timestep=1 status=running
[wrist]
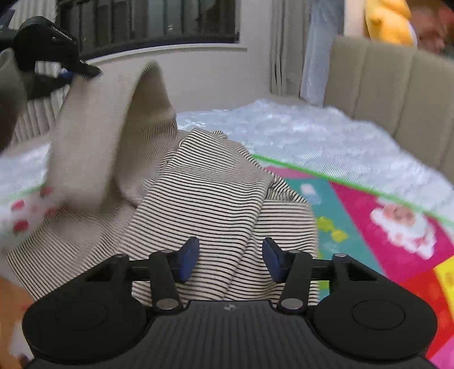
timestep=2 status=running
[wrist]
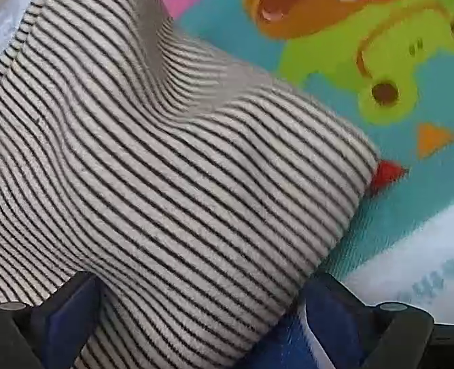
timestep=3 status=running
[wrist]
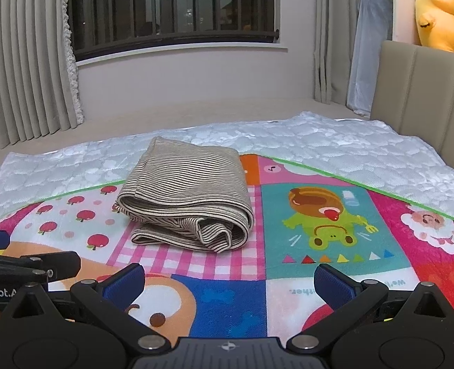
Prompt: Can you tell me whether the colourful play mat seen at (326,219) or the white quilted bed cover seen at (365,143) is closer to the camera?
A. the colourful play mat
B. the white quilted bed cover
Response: A

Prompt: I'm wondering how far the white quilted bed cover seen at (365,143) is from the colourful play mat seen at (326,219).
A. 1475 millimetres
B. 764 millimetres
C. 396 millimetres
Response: C

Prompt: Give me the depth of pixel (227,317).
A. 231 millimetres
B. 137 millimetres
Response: A

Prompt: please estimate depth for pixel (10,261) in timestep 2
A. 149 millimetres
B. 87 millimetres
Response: A

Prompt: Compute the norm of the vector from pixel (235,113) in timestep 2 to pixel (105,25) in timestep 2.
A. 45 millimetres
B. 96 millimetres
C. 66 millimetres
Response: A

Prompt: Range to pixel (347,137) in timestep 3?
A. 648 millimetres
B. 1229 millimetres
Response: A

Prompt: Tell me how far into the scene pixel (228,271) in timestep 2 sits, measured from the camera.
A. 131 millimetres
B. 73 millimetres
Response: A

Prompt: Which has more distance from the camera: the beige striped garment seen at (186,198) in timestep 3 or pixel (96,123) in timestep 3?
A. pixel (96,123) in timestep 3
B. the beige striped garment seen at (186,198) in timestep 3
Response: A

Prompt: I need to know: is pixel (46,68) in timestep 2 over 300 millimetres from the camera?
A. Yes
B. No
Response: B

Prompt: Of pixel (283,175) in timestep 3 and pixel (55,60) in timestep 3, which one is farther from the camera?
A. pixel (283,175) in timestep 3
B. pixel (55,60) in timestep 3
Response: B

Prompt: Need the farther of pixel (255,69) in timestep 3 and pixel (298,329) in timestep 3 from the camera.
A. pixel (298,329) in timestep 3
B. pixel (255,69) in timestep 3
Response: B

